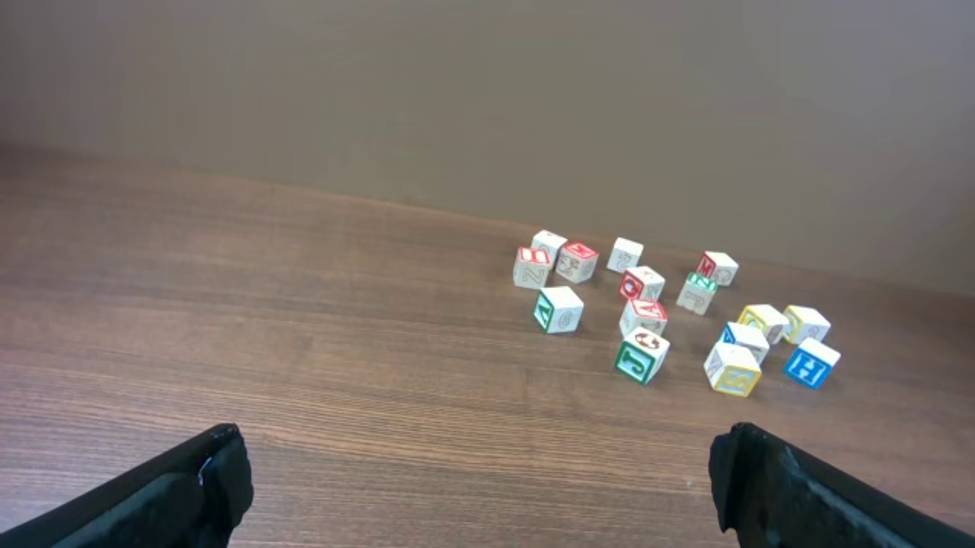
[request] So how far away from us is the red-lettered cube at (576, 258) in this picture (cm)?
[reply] 50.5
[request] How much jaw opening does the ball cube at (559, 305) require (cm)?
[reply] 4.0
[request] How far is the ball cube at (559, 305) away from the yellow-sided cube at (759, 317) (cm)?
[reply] 20.7
